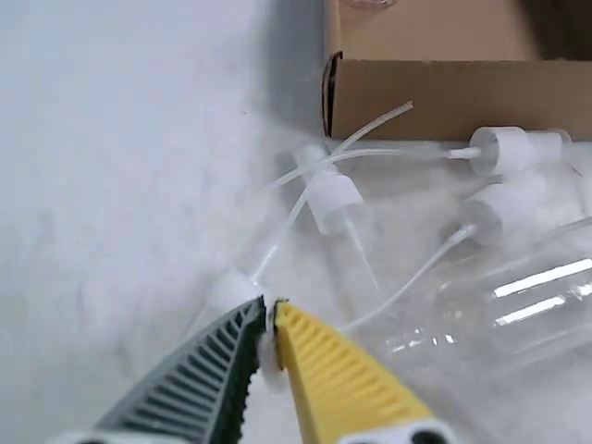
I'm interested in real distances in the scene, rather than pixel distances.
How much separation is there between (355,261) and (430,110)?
0.273 feet

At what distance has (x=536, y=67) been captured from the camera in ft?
0.596

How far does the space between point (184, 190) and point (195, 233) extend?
2.4 cm

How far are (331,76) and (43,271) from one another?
157mm

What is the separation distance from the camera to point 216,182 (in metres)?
0.208

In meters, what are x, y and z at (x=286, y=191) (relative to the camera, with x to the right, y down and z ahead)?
(-0.001, -0.013, 0.208)

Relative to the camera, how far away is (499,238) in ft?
0.621

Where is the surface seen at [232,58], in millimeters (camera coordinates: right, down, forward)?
(-33, -94, 246)

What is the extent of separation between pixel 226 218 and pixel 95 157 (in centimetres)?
7.5

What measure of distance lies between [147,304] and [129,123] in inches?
3.87

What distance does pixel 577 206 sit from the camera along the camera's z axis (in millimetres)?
200

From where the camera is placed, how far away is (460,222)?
200mm

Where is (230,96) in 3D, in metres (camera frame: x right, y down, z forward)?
(-0.032, -0.068, 0.232)

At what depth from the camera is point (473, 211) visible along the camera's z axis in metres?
0.193

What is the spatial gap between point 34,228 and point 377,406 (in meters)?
0.179

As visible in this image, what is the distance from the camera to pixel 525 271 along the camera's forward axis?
186mm

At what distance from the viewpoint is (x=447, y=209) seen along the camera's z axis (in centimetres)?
20.3

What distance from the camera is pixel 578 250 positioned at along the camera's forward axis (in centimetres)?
19.0

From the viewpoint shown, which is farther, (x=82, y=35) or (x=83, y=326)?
(x=82, y=35)
